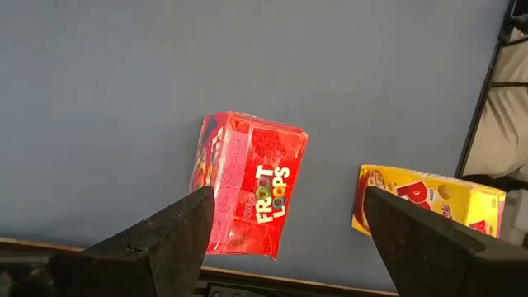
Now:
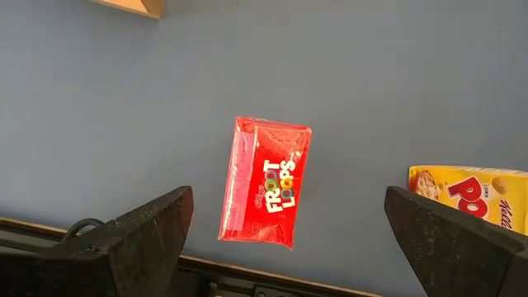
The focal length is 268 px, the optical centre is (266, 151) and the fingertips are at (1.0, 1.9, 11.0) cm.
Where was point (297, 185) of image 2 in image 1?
[288, 193]
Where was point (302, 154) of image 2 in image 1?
[296, 160]
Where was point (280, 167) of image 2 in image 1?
[274, 173]
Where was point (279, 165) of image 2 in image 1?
[273, 171]
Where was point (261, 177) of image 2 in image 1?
[252, 184]
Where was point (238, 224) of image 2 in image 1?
[223, 236]
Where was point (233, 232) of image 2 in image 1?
[217, 245]
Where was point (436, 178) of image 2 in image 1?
[386, 178]
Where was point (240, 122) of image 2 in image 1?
[232, 119]
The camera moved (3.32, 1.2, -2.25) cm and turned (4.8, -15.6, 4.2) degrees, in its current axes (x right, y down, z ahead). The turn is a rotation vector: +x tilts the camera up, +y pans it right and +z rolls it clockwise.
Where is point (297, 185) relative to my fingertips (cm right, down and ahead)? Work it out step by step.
Same point in image 1: (288, 193)
Lens distortion: small
Without the rotation = (288, 193) rotated by (-4.8, 15.6, -4.2) degrees = (370, 215)
Shift in x = 370 - 297 = 73 px
Pixels from centre = 370 - 266 = 104 px
Depth = (focal length * move right - pixels from centre * move ahead) / shift = (268 * 3.32 - 104 * (-2.25)) / 73 = (889.76 - (-234)) / 73 = 1123.76 / 73 = 15.4 cm
Right of the camera = (x - centre x) * depth / focal length = (297 - 266) * 15.4 / 268 = 1.8 cm
Down from the camera = (y - centre y) * depth / focal length = (185 - 151) * 15.4 / 268 = 2.0 cm
Offset = (right, down, depth) - fingertips = (1.8, 2.0, 15.4) - (1.0, 1.9, 11.0) = (0.8, 0.1, 4.4) cm
Between the fingers? no
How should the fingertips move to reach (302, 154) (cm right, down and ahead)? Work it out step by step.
Same point in image 1: (296, 160)
Lens distortion: small
Without the rotation = (296, 160) rotated by (-4.8, 15.6, -4.2) degrees = (376, 179)
Shift in x = 376 - 302 = 74 px
Pixels from centre = 376 - 266 = 110 px
Depth = (focal length * move right - pixels from centre * move ahead) / shift = (268 * 3.32 - 110 * (-2.25)) / 74 = (889.76 - (-247.5)) / 74 = 1137.26 / 74 = 15.4 cm
Right of the camera = (x - centre x) * depth / focal length = (302 - 266) * 15.4 / 268 = 2.1 cm
Down from the camera = (y - centre y) * depth / focal length = (154 - 151) * 15.4 / 268 = 0.2 cm
Offset = (right, down, depth) - fingertips = (2.1, 0.2, 15.4) - (1.0, 1.9, 11.0) = (1.1, -1.7, 4.4) cm
Between the fingers? no
